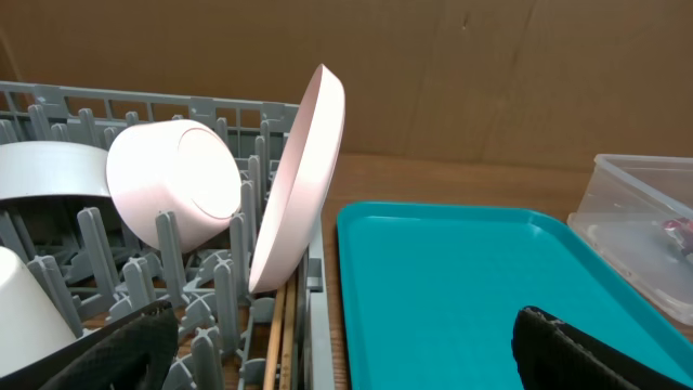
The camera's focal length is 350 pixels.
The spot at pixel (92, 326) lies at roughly 10 inches from the camera.
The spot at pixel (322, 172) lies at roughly 8 inches from the camera.
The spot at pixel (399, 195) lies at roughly 20 inches from the camera.
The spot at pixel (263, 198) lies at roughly 16 inches from the camera.
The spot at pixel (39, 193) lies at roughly 9 inches from the camera.
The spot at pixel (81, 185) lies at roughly 10 inches from the camera.
